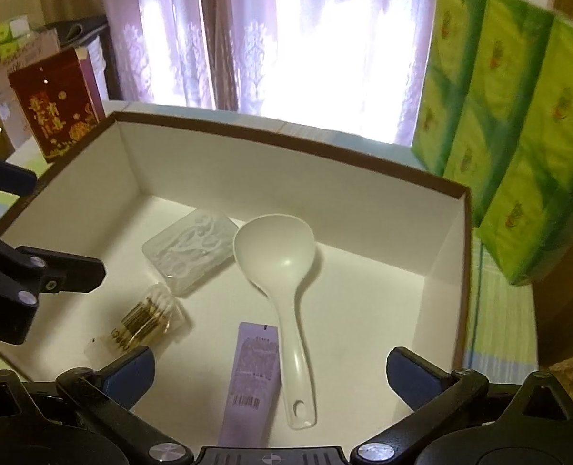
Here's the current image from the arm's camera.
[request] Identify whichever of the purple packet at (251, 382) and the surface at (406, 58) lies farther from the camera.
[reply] The surface at (406, 58)
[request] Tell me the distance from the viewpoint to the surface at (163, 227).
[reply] 37.1 centimetres
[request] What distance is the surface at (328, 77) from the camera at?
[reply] 125.8 centimetres
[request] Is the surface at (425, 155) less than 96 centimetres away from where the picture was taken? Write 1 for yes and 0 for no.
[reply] 1
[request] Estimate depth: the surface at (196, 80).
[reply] 135.3 centimetres
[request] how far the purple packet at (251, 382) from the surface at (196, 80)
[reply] 138.3 centimetres
